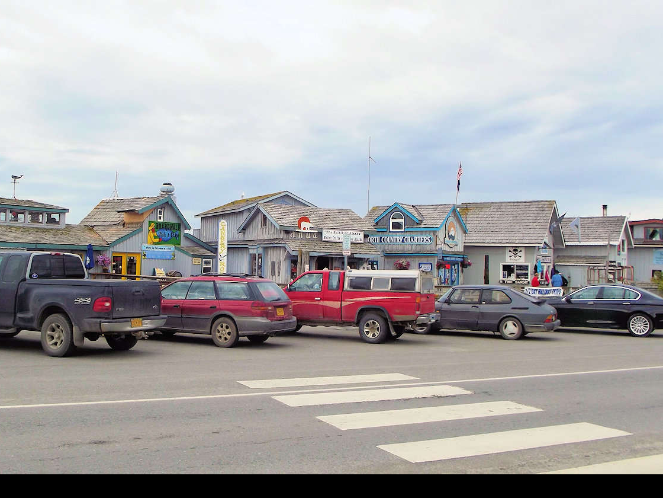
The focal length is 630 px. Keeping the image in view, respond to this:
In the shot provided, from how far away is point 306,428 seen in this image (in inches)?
270

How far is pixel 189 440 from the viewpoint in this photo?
6.26 metres

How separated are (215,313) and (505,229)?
104 ft

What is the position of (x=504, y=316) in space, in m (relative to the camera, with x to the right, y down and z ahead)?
(4.73, 1.84, 17.42)

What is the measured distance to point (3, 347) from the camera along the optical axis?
13.0 m

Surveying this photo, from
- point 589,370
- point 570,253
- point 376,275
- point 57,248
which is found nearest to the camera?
point 589,370

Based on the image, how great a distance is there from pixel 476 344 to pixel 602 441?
9744 millimetres

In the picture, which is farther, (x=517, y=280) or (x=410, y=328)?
(x=517, y=280)

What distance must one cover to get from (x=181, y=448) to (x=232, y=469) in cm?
85

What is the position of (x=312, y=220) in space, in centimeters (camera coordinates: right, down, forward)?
(-110, -169, 3724)

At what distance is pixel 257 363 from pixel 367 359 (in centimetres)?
231

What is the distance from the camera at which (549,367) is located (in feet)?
39.2

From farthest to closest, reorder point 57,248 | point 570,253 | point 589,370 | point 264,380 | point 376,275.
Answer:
1. point 570,253
2. point 57,248
3. point 376,275
4. point 589,370
5. point 264,380

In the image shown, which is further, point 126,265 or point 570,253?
point 570,253

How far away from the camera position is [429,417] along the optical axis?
24.9ft

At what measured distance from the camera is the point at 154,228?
35249 millimetres

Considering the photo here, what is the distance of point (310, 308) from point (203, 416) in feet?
30.5

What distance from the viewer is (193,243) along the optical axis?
1515 inches

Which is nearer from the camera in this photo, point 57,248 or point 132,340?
point 132,340

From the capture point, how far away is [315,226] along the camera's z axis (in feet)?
120

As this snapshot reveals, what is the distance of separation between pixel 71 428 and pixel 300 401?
2881 mm

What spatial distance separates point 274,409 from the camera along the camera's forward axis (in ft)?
25.5

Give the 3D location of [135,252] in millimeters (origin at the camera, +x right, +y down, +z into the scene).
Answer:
(-10662, 178, 34394)
